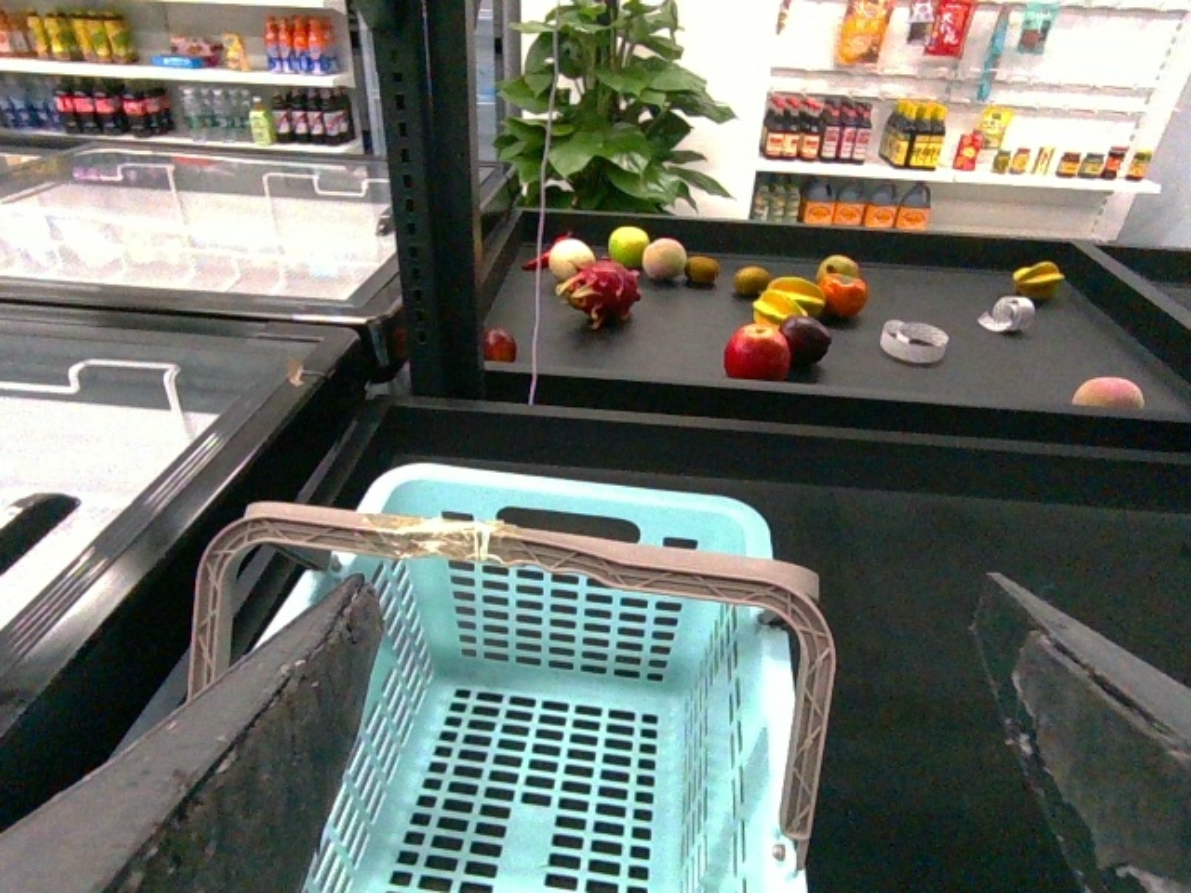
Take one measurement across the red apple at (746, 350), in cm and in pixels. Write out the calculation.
Actual span ≈ 9.6 cm
Endpoints: (724, 349), (789, 354)
Span in the image = √((789 − 724)² + (354 − 349)²) = 65 px
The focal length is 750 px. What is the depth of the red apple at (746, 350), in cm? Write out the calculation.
Depth = focal length × actual span ÷ span in the image = 750 × 9.6 ÷ 65 = 110.8 cm
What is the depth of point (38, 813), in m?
0.062
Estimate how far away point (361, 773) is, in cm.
49.4
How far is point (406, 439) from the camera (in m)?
0.915
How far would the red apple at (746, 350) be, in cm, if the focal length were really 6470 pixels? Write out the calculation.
Depth = focal length × actual span ÷ span in the image = 6470 × 9.6 ÷ 65 = 955.6 cm
